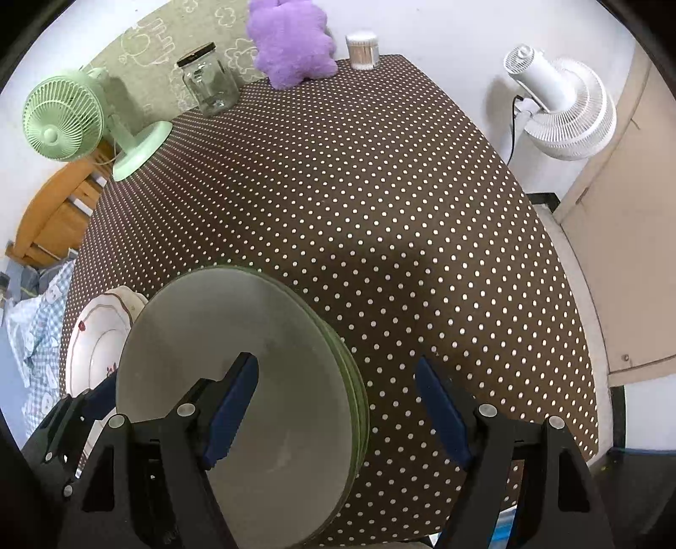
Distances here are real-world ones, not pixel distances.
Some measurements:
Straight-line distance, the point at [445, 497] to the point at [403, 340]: 5.1 inches.
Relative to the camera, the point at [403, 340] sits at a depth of 7.1 inches.
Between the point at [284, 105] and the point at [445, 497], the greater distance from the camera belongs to the point at [284, 105].
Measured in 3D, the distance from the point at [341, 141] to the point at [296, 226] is 5.0 inches.
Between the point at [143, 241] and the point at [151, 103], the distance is 15.9 inches.
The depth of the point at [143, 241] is 10.6 inches.
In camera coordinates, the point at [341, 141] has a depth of 10.5 inches.
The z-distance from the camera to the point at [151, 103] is 14.2 inches.
